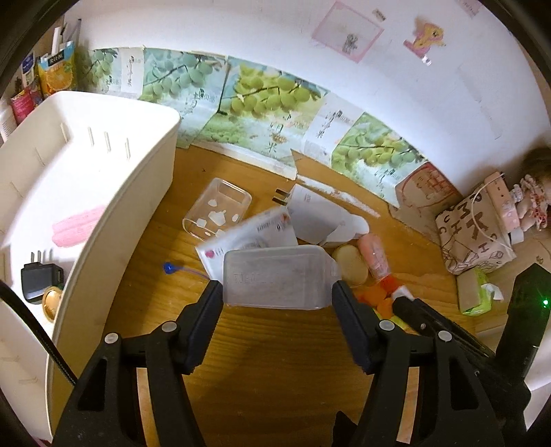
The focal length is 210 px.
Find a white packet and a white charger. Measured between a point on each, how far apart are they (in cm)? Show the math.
White packet: at (248, 237), depth ≈ 16.4 cm
White charger: at (310, 213), depth ≈ 20.1 cm
Offset across the image ≈ 5.8 cm
Depth offset = 20.1 - 16.4 = 3.7 cm
Total distance = √(offset across the image² + depth offset²) = √(5.8² + 3.7²) = 6.9 cm
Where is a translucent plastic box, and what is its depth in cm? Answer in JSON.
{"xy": [276, 277], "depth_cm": 11.4}
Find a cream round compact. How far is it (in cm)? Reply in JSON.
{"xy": [350, 263], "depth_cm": 23.7}
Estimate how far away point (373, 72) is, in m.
0.209
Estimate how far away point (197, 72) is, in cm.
24.1
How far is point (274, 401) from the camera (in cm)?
15.3
